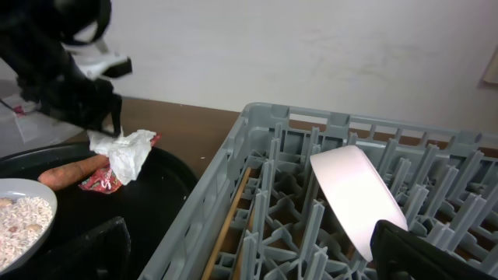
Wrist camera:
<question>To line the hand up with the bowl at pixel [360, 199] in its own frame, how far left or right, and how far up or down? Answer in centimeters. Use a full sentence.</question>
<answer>It's 10.1 cm right and 7.1 cm down in the gripper's frame.</answer>
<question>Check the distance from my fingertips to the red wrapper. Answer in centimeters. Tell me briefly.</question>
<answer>Looks like 33.9 cm.</answer>
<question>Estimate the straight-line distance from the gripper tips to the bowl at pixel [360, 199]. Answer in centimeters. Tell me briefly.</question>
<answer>16.6 cm.</answer>
